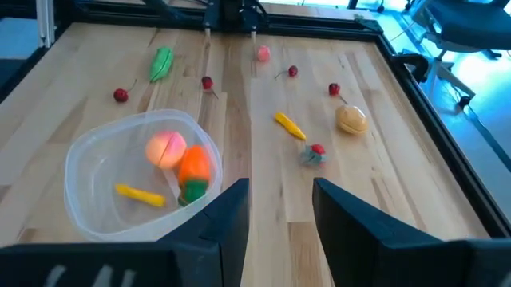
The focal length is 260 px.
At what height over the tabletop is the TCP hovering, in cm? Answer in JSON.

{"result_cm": 22.3}

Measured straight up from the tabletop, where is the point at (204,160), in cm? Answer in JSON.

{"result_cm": 4.0}

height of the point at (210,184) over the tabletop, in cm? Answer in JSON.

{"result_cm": 3.0}

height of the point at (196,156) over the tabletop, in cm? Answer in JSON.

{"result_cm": 4.1}

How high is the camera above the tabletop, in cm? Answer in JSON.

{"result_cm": 31.8}

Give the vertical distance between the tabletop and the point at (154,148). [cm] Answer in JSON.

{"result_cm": 4.6}

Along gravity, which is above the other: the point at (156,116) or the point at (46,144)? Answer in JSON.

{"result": "point at (156,116)"}

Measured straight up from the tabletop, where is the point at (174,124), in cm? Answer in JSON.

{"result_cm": 3.7}

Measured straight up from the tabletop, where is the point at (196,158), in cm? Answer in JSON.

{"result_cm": 4.1}

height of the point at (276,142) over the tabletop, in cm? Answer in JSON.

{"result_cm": 0.0}

